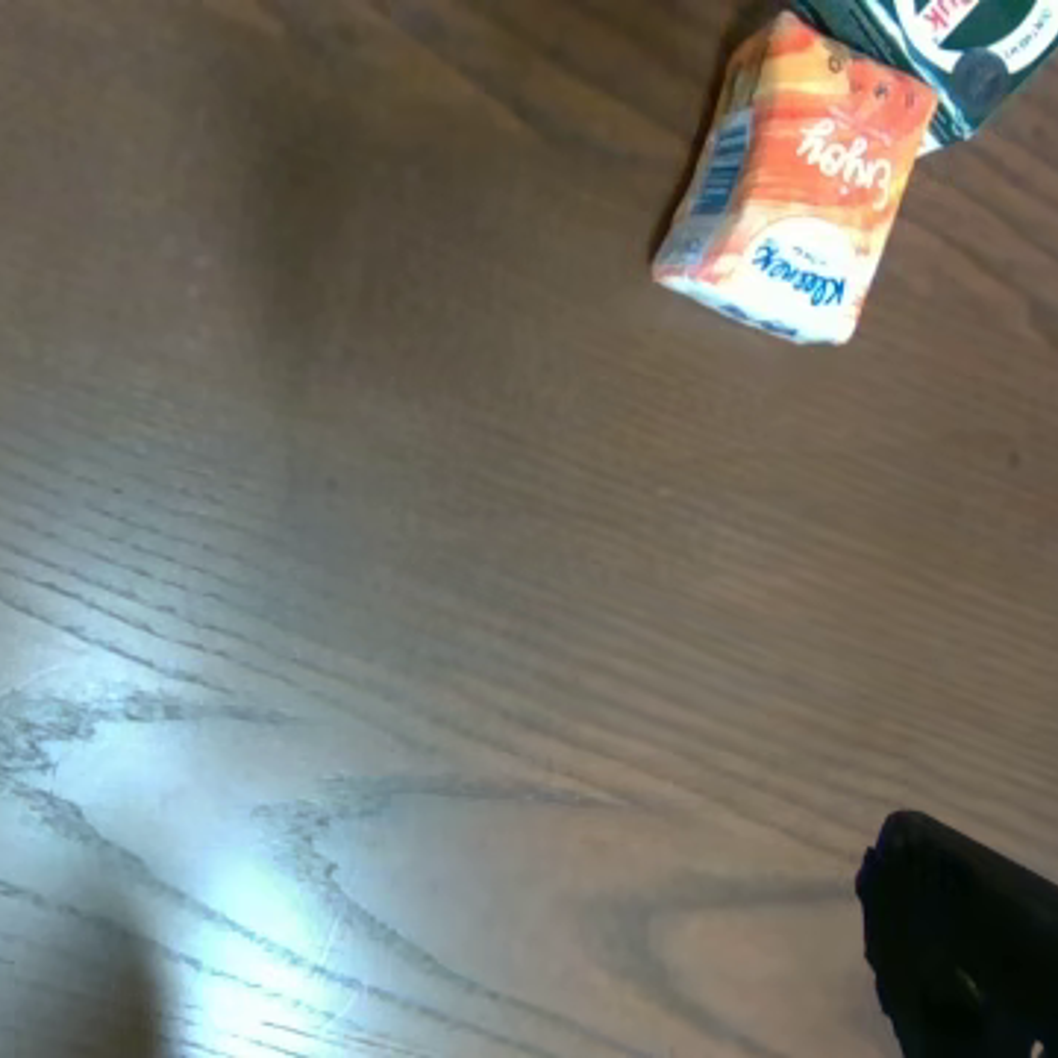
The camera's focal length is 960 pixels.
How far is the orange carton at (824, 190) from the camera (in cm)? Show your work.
Physical size ~ 5.4 cm
Edges: (705, 145), (895, 217)
Size in the image = sqrt((895 - 705)**2 + (217 - 145)**2) = 203 px
Distance = focal length * physical size / size in the image = 960 * 5.4 / 203 = 25.5 cm
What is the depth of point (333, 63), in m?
0.260
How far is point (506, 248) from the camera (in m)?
0.274
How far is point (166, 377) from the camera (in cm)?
26.4
